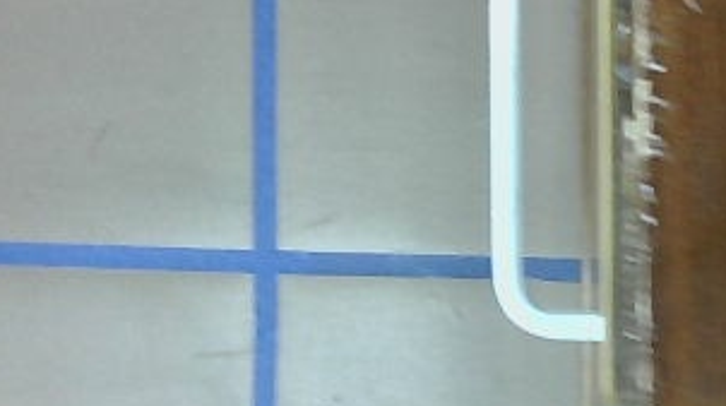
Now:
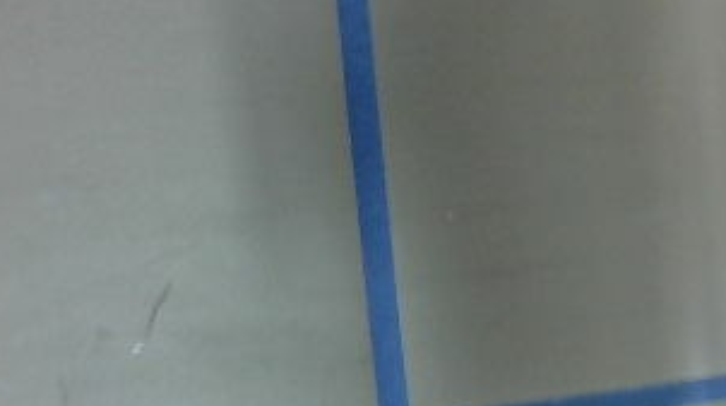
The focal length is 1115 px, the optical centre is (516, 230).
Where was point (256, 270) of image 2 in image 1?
[173, 121]
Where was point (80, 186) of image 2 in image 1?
[57, 45]
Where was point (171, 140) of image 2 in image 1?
[124, 18]
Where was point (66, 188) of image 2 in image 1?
[47, 45]
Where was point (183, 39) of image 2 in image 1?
out of view
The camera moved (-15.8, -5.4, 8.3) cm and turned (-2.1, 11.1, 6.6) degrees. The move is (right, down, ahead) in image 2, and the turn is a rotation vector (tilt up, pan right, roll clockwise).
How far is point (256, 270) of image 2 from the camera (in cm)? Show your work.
In image 1: (173, 121)
Lens distortion: small
Without the rotation = (173, 121) rotated by (2.1, -11.1, -6.6) degrees = (-97, 125)
Disparity in x = -97 - 256 = -353 px
Pixels from centre = -97 - 516 = -613 px
Depth = (focal length * move right - pixels from centre * move ahead) / disparity = (1115 * (-15.8) - (-613) * 8.3) / (-353) = (-17617 - (-5087.9)) / (-353) = -12529.1 / (-353) = 35.5 cm
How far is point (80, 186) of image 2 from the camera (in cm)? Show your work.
In image 1: (57, 45)
Lens distortion: small
Without the rotation = (57, 45) rotated by (2.1, -11.1, -6.6) degrees = (-249, 54)
Disparity in x = -249 - 80 = -329 px
Pixels from centre = -249 - 516 = -765 px
Depth = (focal length * move right - pixels from centre * move ahead) / disparity = (1115 * (-15.8) - (-765) * 8.3) / (-329) = (-17617 - (-6349.5)) / (-329) = -11267.5 / (-329) = 34.2 cm
